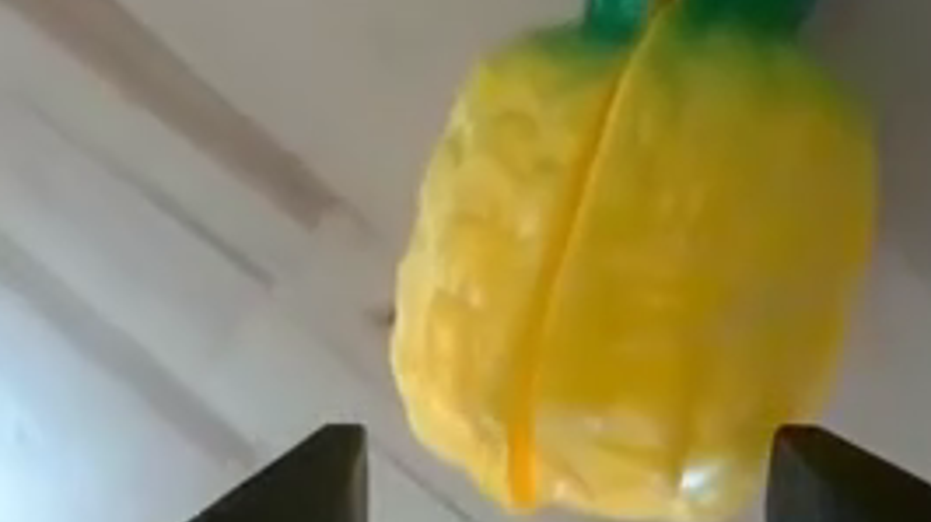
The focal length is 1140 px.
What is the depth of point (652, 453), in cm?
11.1
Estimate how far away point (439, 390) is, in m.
0.118
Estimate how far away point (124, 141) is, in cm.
16.4
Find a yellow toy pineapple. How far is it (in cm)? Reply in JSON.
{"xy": [645, 204], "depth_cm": 10.7}
